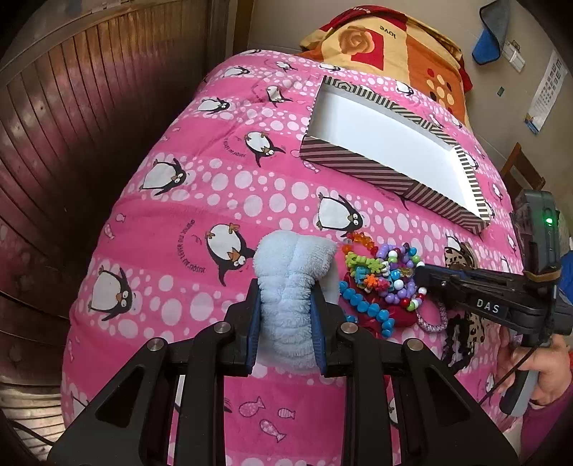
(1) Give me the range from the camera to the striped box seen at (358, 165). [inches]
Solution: approx. 9.5 in
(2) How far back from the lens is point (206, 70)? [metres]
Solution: approx. 0.488 m
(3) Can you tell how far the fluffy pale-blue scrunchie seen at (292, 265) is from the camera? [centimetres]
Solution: approx. 10.7 cm
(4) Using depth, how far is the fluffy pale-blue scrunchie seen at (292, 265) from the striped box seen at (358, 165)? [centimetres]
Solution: approx. 18.4 cm
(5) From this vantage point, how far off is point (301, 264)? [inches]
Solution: approx. 4.2 in
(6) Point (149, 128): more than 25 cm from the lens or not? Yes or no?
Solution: yes
